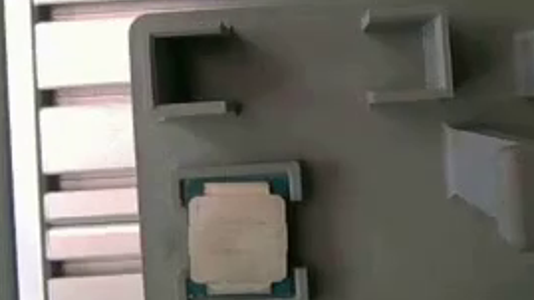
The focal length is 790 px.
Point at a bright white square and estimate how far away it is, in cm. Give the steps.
Pixel: (237, 217)
Endpoints: (238, 183), (238, 293)
Size in pixels = 293 − 183 = 110 px
Physical size ≈ 4.8 cm
Distance = focal length × physical size ÷ size in pixels = 790 × 4.8 ÷ 110 = 34.5 cm
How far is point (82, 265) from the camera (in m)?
0.37
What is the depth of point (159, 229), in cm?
36.0
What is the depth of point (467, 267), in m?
0.36
